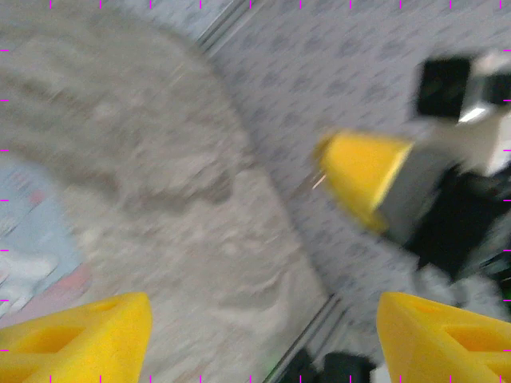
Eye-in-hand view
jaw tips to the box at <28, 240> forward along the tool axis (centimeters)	14.2
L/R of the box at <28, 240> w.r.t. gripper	left
